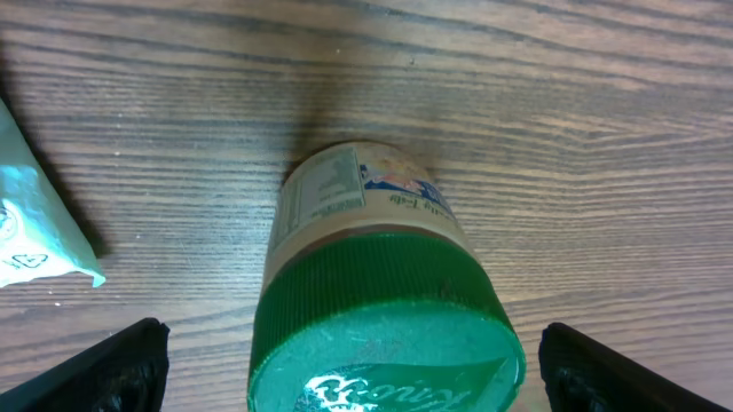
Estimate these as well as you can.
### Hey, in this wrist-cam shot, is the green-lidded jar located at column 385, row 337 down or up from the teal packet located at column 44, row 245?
down

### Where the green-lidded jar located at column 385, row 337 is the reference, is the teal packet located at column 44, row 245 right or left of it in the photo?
left

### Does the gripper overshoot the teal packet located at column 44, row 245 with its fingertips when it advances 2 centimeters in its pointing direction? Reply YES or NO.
NO

